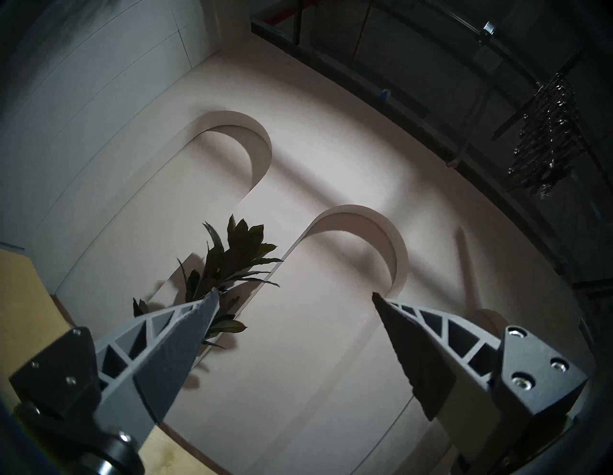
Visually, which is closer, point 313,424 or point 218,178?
point 313,424

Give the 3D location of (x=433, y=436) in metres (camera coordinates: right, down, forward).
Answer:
(1.065, 1.605, 1.514)

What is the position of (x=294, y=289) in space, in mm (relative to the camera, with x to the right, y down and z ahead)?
(-49, 402, 1728)

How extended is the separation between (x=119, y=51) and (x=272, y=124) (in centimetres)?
122.8

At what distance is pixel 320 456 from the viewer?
128.8 cm

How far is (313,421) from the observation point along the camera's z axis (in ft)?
4.417

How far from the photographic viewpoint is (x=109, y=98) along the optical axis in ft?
4.612

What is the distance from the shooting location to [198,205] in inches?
71.05

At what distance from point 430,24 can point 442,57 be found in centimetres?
45.3

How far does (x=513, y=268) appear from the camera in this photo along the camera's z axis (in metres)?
1.716

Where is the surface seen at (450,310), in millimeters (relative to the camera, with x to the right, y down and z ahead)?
(1097, 543, 1588)

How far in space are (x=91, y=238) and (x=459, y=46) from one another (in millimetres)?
4430

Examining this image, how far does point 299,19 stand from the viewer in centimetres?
155.3

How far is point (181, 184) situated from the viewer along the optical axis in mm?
1836

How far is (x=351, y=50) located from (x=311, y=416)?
4.609 metres

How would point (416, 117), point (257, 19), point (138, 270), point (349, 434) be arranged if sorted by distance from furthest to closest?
point (257, 19) → point (416, 117) → point (138, 270) → point (349, 434)

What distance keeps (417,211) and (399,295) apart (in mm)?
664

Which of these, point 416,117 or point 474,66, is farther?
point 474,66

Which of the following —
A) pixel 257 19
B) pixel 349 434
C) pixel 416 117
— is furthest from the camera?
pixel 257 19

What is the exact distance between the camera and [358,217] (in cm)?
190.4

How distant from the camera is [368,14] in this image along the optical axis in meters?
2.614

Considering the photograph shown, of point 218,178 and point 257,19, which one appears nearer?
point 218,178

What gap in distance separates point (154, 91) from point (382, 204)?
6.811 ft
